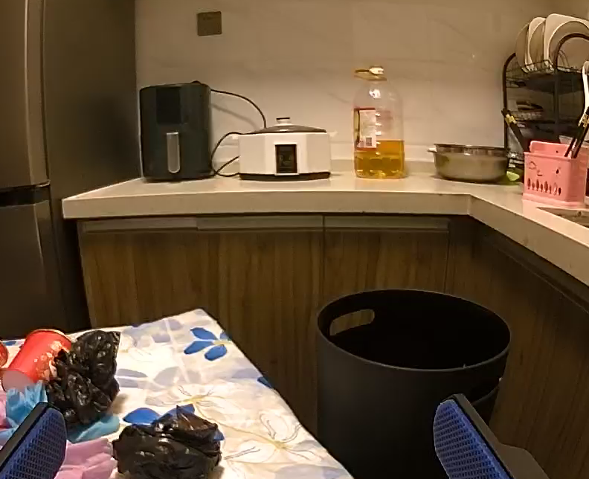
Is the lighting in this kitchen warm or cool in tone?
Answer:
Warm
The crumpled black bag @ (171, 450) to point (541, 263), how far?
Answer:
about 64 centimetres
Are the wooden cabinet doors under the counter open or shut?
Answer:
They are shut
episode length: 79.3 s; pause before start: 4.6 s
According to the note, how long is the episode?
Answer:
The episode is 79.3 s long.
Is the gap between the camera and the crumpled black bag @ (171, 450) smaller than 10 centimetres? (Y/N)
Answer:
N
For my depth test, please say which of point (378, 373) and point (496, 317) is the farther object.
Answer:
point (496, 317)
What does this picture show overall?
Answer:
It shows a kitchen with appliances and a bottle of yellow liquid on a pale counter, a large black bin in front of wooden cabinets, and a table with a floral cloth holding crumpled plastic bags.
